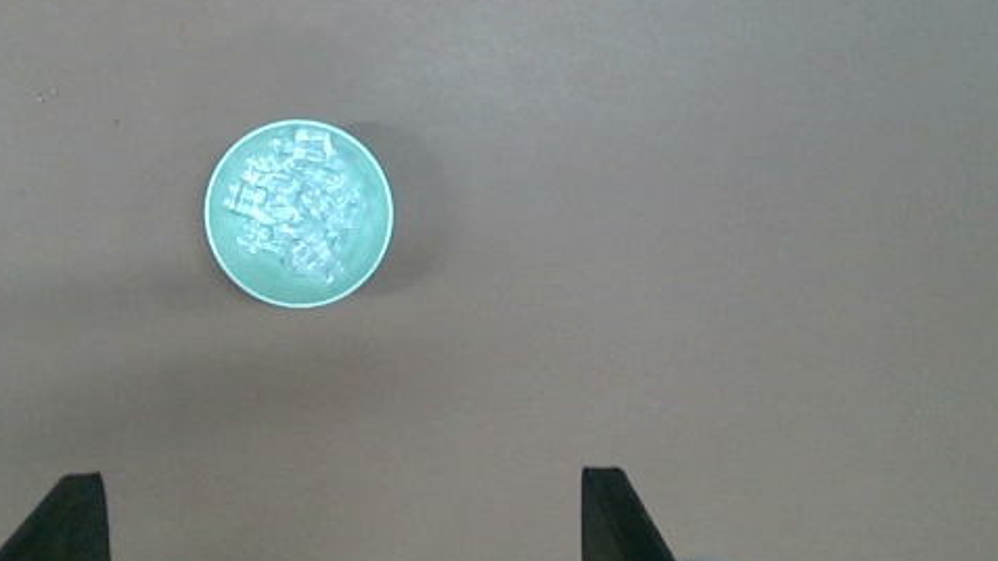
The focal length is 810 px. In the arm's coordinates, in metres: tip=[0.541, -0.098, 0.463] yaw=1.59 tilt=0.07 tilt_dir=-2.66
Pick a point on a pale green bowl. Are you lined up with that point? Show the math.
Pale green bowl: at (260, 275)
Going straight down, the gripper lands at: (397, 233)
Offset right in the image ~ -0.101 m
Offset up in the image ~ -0.026 m
Image right, in the arm's axes = (cos(yaw), sin(yaw)) = (cos(1.59), sin(1.59)) = (-0.019, 1.000)
Image up, in the arm's axes = (-sin(yaw), cos(yaw)) = (-1.000, -0.019)
Move = offset right * image right + offset up * image up = -0.101 * (-0.019, 1.000) + (-0.026) * (-1.000, -0.019) = (0.028, -0.101) m
Target = tip + move = (0.541, -0.098) + (0.028, -0.101) = (0.569, -0.199) m
Length of the move = sqrt(0.028**2 + (-0.101)**2) = 0.105 m
Lined up (within 0.02 m)? 0.105 >= 0.02, so no
